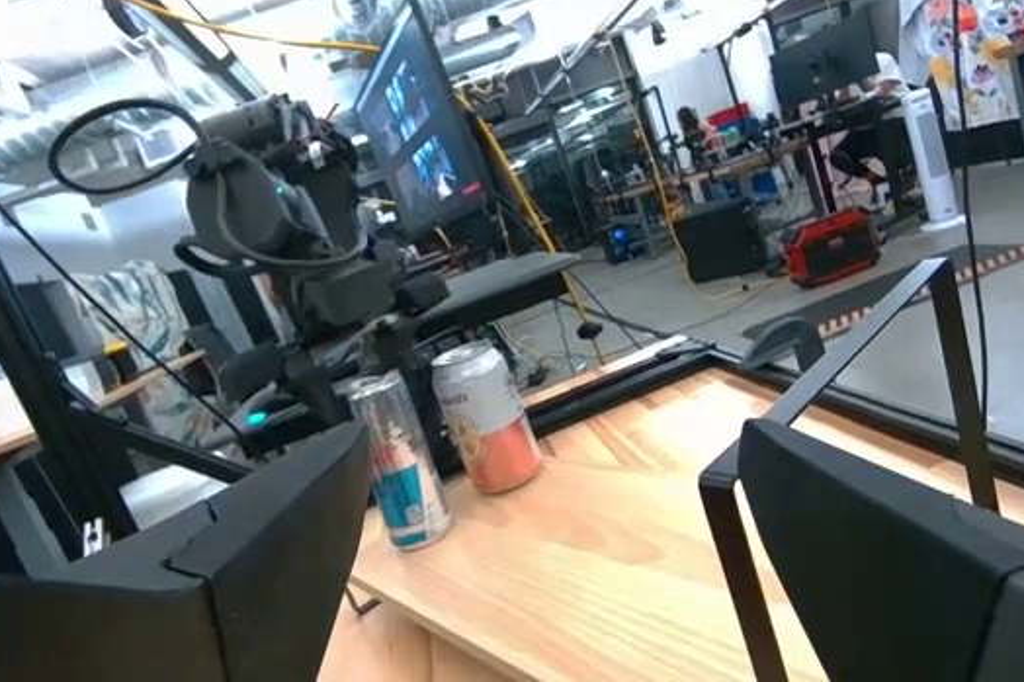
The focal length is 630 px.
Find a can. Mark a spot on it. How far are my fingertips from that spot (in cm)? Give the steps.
Where the fingertips would meet: at (564, 441), depth ≈ 10.9 cm
Can: at (475, 387), depth ≈ 51.9 cm
Ahead = object depth - fingertip depth = 51.9 - 10.9 = 41.0 cm
Right of the fingertips ≈ -3.3 cm
Down from the fingertips ≈ 2.6 cm
Distance = √(ahead² + right² + down²) = √(41.0² + (-3.3)² + 2.6²) = 41.2 cm
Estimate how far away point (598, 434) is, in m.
0.696
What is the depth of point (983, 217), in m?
3.714
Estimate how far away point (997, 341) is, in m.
2.294
